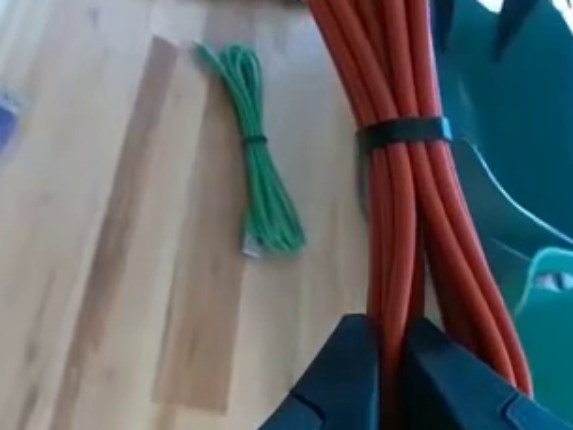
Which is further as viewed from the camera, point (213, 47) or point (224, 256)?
point (213, 47)

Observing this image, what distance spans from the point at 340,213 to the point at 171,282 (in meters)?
0.153

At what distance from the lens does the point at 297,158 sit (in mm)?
442

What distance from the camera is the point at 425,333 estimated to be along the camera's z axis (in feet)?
0.305

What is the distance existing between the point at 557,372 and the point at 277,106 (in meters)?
0.307

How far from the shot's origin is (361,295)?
1.396 feet

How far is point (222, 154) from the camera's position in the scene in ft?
1.318

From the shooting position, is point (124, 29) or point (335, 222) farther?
point (335, 222)

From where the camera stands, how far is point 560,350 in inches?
18.38

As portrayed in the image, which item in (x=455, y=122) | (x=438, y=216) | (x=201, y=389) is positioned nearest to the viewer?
(x=438, y=216)

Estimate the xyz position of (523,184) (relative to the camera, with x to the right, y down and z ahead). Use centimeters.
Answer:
(21.8, -2.8, 54.5)

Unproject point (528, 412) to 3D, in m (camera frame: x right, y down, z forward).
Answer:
(0.028, 0.023, 0.067)

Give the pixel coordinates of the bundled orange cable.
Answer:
(402, 104)

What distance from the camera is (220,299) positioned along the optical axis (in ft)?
1.169

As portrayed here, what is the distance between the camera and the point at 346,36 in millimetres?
101

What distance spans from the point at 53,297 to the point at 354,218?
0.226 metres

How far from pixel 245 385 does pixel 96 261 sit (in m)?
0.106

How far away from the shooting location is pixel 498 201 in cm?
36.2
